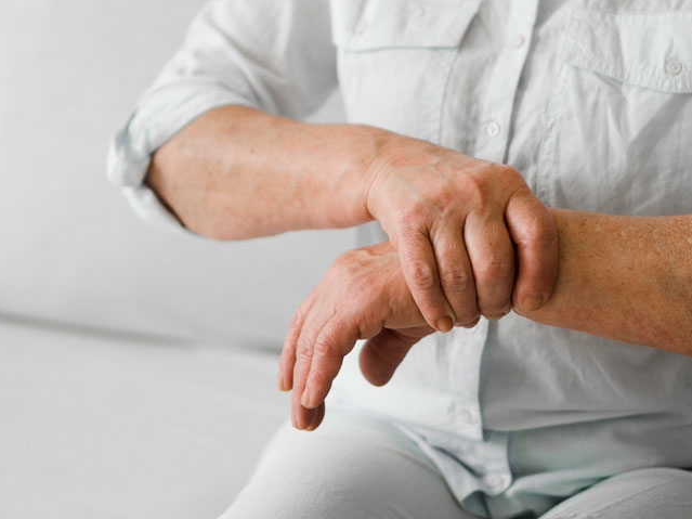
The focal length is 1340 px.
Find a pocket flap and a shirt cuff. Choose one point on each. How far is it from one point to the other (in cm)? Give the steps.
Pocket flap: pixel (668, 50), depth ≈ 82.2 cm
Shirt cuff: pixel (154, 135), depth ≈ 91.2 cm
Offset in the image plane ≈ 33.4 cm
Depth offset = 91.2 - 82.2 = 9.0 cm
Distance = √(offset in the image plane² + depth offset²) = √(33.4² + 9.0²) = 34.6 cm
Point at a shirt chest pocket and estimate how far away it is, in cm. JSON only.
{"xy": [656, 114], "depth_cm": 81.4}
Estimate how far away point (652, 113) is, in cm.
81.4
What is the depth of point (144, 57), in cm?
117.4
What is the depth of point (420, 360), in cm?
85.0
